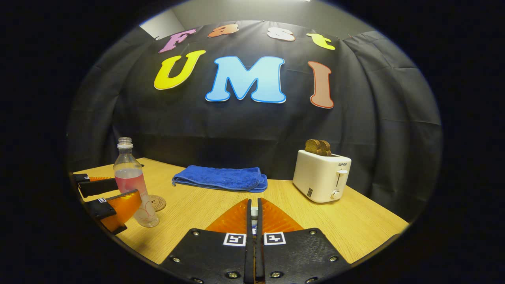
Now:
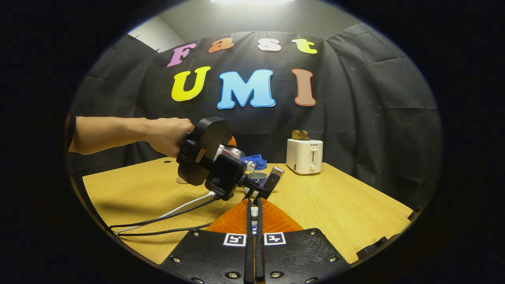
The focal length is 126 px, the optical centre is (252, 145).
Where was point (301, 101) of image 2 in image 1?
[317, 102]
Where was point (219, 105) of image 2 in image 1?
[208, 97]
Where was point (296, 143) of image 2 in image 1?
[317, 160]
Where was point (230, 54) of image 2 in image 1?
[232, 39]
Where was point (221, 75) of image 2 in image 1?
[216, 60]
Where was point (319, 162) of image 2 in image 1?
[343, 187]
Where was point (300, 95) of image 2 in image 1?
[316, 93]
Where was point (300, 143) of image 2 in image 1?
[323, 160]
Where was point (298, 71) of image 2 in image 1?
[315, 64]
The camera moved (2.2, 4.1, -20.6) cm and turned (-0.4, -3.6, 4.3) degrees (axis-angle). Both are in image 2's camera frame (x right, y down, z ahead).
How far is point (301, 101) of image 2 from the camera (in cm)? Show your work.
In image 1: (317, 102)
Lens distortion: too large to triangulate
Depth ≈ 69.8 cm
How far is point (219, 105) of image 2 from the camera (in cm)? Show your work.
In image 1: (208, 97)
Lens distortion: too large to triangulate
Depth ≈ 71.6 cm
